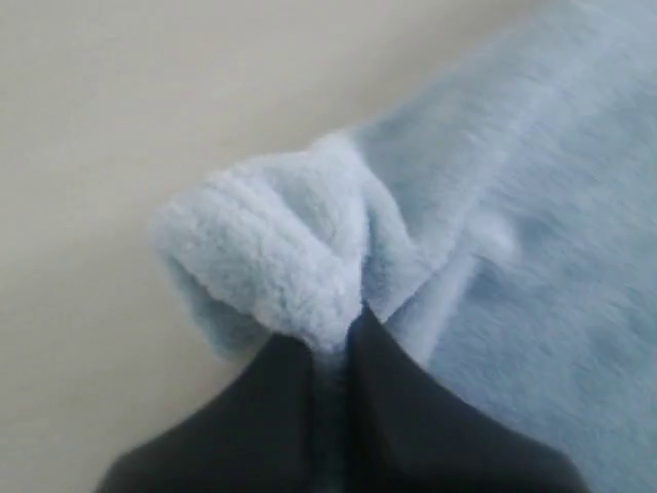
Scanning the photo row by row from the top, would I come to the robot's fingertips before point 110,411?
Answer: yes
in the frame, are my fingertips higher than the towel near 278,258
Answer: no
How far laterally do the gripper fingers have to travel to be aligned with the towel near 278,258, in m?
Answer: left: 0.012
